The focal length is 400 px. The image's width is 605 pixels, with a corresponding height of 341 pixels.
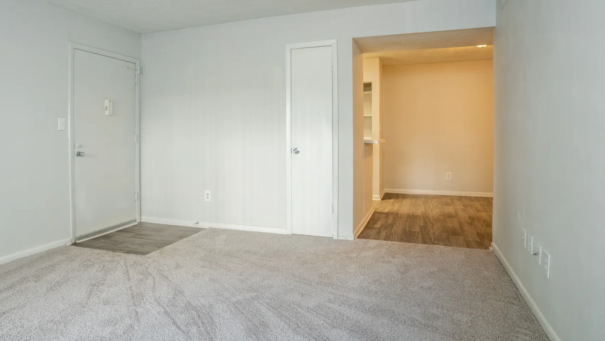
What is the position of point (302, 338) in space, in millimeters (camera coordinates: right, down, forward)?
(-2, 861, 2036)

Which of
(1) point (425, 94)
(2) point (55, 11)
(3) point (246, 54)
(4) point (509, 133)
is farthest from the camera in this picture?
(1) point (425, 94)

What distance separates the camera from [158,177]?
16.0 ft

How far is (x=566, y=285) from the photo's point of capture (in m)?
1.87

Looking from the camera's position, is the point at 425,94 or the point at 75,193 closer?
the point at 75,193

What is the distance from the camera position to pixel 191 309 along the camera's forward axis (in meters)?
2.36

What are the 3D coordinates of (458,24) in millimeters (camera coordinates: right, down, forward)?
(1414, -1324, 3787)

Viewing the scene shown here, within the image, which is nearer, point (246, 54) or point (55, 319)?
point (55, 319)

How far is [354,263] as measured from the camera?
3.34m

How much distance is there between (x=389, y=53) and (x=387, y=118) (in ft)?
5.57

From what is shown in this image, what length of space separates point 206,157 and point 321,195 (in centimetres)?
146

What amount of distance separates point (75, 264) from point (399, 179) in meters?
5.96

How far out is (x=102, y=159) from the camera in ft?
14.1

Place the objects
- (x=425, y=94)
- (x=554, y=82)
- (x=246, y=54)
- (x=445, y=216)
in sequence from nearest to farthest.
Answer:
(x=554, y=82)
(x=246, y=54)
(x=445, y=216)
(x=425, y=94)

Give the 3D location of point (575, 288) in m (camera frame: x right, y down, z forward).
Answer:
(1.17, 0.51, 1.77)

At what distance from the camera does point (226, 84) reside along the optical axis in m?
4.55

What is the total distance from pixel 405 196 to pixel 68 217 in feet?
17.7

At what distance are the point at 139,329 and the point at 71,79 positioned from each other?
2.84 metres

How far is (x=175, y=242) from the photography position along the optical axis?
3.95 meters

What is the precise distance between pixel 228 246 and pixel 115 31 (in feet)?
8.98

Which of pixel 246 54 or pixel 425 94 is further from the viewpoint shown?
pixel 425 94

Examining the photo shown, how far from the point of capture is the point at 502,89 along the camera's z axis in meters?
3.41

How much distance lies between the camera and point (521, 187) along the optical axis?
2.73m
